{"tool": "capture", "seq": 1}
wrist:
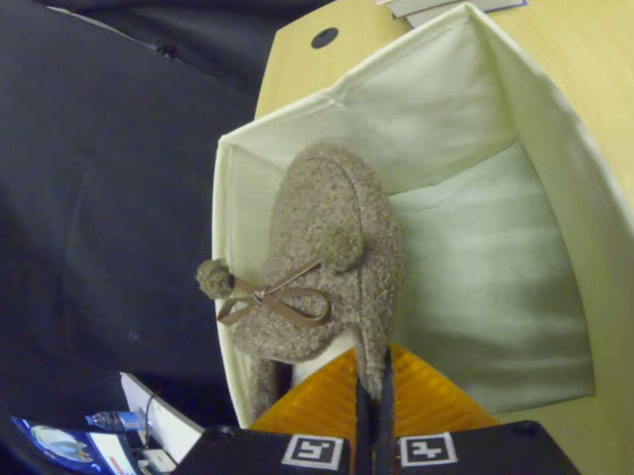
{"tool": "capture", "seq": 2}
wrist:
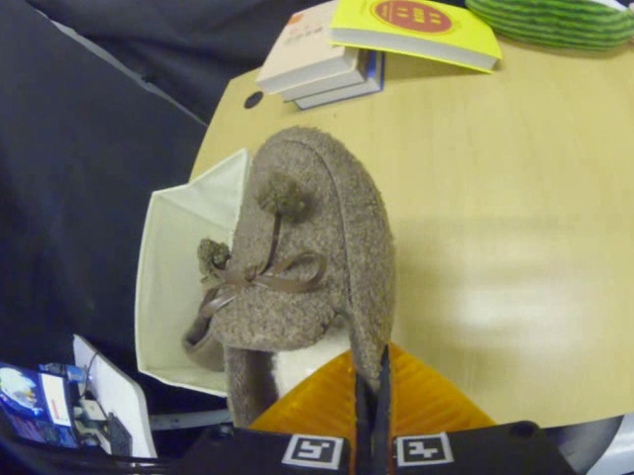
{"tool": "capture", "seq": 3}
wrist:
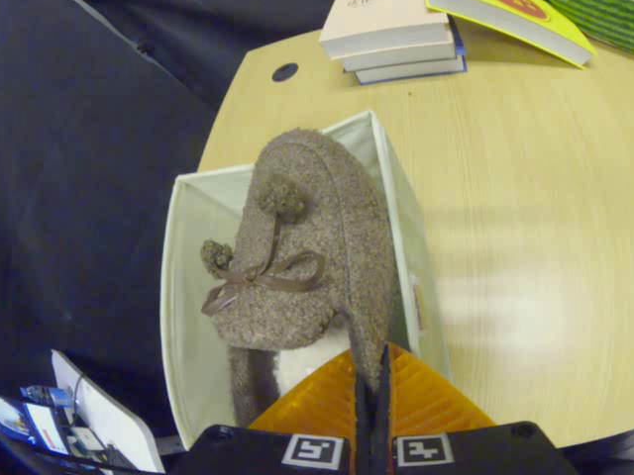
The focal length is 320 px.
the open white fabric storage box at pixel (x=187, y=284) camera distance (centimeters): 26
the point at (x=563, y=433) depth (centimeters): 19
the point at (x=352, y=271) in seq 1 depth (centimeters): 14
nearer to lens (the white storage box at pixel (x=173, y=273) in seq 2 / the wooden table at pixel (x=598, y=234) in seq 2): wooden table
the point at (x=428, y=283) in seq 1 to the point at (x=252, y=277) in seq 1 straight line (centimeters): 15
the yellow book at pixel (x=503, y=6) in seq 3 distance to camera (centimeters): 25
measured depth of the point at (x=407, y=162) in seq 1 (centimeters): 25
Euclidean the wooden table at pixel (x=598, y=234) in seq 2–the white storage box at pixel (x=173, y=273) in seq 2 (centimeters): 55
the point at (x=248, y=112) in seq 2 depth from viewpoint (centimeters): 69
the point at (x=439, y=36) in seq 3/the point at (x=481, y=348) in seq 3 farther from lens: point at (x=439, y=36) in seq 3
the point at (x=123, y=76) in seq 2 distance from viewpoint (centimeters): 77
